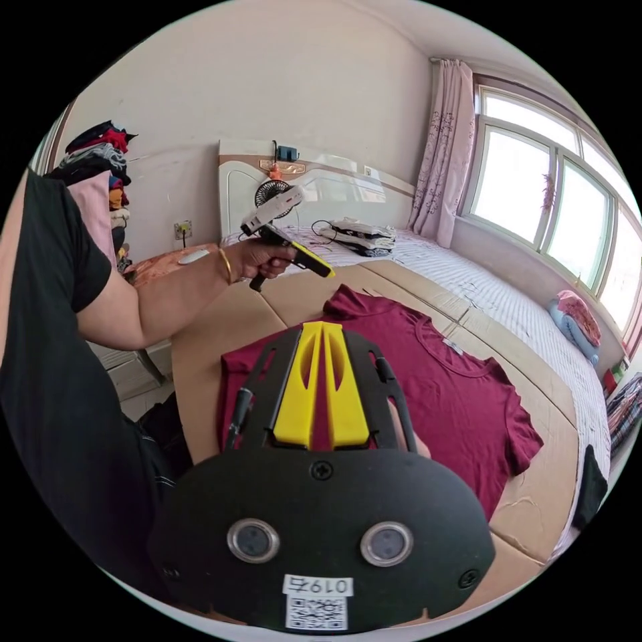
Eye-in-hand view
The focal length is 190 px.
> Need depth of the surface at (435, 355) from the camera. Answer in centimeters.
42.2 cm, roughly.
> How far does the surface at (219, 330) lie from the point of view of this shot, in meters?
That's 0.419 m.
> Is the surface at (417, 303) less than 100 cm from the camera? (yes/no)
Yes
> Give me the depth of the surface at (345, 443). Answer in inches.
2.3 in.
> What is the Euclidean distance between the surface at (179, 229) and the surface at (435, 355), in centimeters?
Looks like 149.4 cm.
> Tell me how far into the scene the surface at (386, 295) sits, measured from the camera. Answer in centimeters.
I'd say 67.4 cm.
